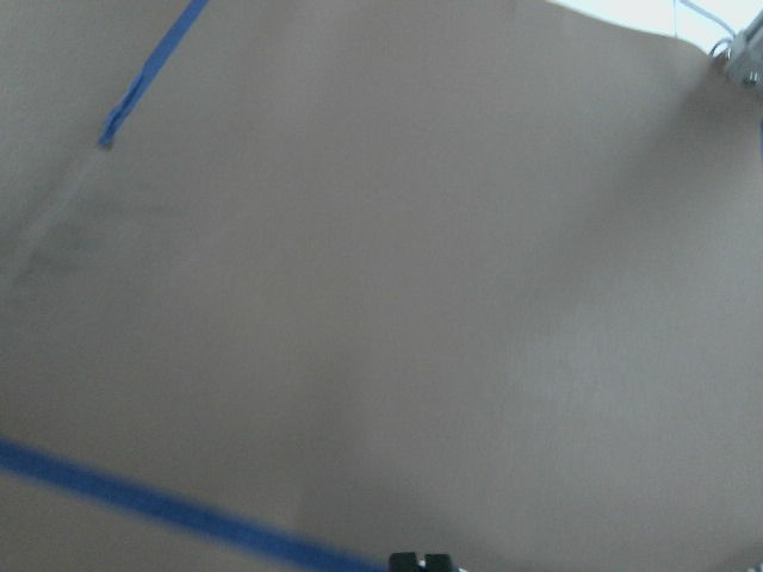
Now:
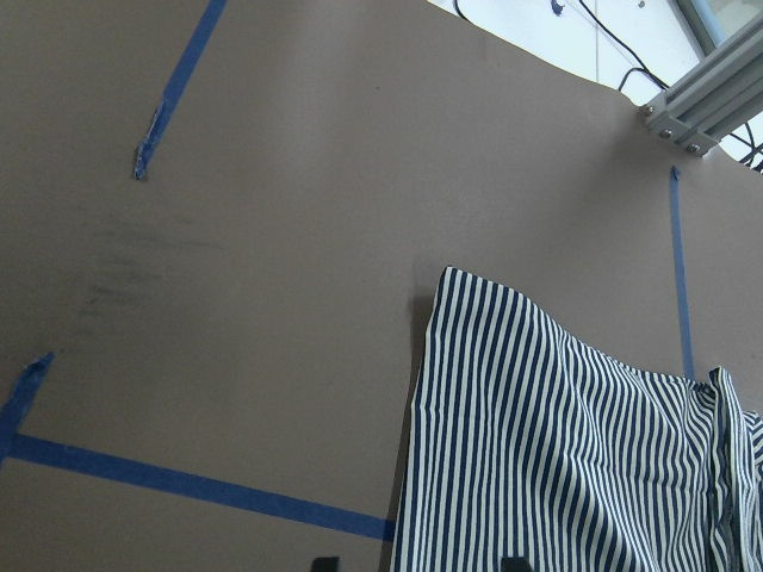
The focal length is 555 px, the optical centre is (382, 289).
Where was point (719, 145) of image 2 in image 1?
out of view
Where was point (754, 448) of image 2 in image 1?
out of view
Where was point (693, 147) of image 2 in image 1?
out of view
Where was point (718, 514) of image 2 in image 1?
out of view
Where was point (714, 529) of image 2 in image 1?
out of view
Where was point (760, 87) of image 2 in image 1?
out of view
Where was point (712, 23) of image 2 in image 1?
out of view
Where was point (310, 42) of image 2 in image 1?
out of view
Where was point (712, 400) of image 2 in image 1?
out of view
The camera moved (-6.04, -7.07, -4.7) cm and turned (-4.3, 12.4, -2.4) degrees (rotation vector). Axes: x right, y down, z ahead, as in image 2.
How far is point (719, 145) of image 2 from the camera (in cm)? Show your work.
Same point in image 1: out of view, so can't triangulate
Depth by eye ≈ 54.2 cm
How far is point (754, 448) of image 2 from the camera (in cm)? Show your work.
Same point in image 1: out of view, so can't triangulate
Depth by eye ≈ 39.5 cm
